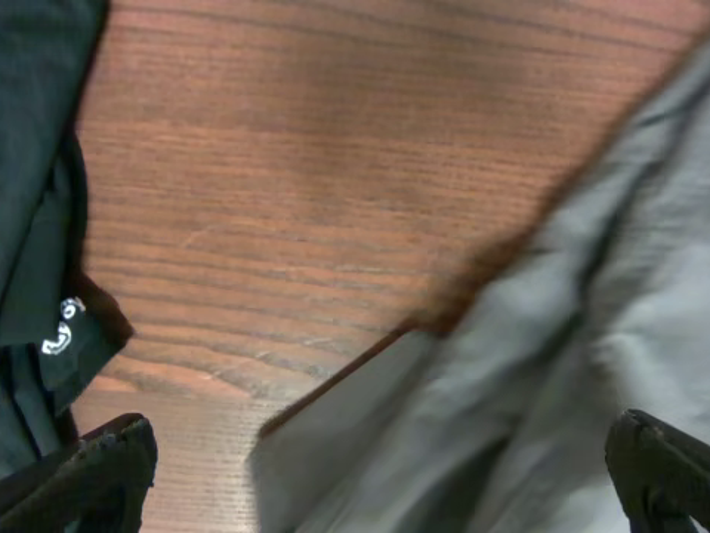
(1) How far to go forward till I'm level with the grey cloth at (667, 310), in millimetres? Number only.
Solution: 147
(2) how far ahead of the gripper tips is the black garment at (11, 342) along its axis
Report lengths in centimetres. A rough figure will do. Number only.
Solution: 12
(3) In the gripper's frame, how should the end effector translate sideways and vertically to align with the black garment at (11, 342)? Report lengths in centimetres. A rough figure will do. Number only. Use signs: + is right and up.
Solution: (-18, -6)
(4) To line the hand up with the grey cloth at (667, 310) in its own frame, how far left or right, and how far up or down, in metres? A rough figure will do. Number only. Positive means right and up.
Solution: (+0.15, -0.06)
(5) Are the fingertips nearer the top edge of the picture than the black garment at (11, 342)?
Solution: no
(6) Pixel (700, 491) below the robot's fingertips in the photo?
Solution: yes
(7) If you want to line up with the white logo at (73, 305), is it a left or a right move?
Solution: left
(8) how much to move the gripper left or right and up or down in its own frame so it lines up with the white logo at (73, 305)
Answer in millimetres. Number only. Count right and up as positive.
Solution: (-154, -50)
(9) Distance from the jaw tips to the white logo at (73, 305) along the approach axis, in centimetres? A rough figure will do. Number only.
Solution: 13
